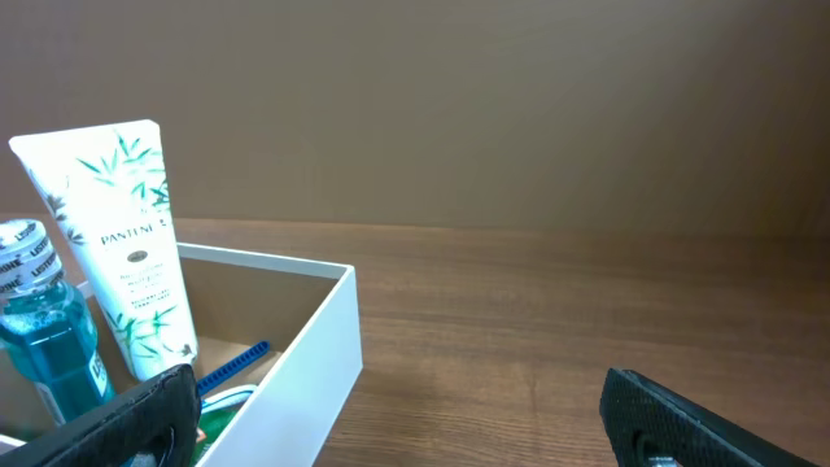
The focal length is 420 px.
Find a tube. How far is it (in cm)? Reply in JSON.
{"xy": [94, 166], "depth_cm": 25.9}
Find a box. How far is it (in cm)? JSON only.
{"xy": [275, 299], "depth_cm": 35.5}
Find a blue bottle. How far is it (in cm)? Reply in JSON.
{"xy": [47, 326], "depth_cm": 21.3}
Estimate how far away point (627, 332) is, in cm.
40.5
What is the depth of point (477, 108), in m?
0.549
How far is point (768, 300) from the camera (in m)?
0.454
